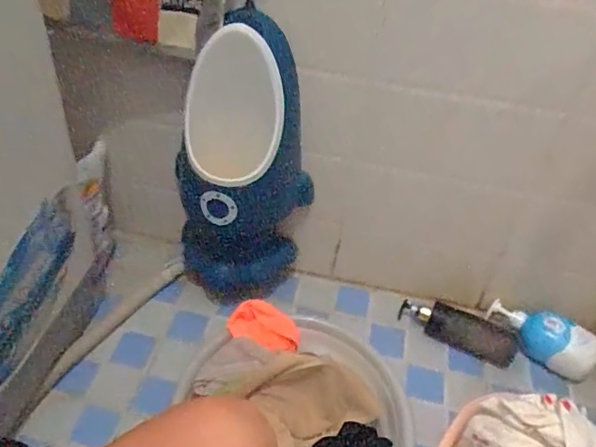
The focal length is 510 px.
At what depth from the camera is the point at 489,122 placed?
33.81 inches

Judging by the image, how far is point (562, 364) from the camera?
3.175 ft

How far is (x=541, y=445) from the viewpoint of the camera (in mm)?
660

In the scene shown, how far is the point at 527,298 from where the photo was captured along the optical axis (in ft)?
3.408

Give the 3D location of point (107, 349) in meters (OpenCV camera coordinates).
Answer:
(-0.369, 0.244, 0.969)

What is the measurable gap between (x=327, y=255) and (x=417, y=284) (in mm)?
199

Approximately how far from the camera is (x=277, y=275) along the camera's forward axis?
1126 mm

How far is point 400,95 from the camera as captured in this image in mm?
855

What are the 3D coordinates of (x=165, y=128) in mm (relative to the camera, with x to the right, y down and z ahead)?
(-256, -183, 974)

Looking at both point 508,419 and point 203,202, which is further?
point 203,202

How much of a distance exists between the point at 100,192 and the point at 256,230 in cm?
34.8

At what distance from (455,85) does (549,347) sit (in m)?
0.527

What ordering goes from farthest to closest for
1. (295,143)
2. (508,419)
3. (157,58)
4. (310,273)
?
(310,273) > (295,143) > (157,58) > (508,419)

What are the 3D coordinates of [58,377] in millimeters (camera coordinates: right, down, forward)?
(-434, 278, 905)

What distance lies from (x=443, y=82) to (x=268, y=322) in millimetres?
484

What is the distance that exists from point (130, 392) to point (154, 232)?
36.0 centimetres

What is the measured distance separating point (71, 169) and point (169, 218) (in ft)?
1.109

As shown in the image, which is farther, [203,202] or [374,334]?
[374,334]

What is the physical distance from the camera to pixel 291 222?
1072 mm

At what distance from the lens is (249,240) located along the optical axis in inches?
43.35

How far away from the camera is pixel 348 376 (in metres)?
0.757

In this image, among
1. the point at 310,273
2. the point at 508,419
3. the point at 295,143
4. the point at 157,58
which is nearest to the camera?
the point at 508,419

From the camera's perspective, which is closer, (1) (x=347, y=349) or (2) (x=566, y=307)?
(1) (x=347, y=349)
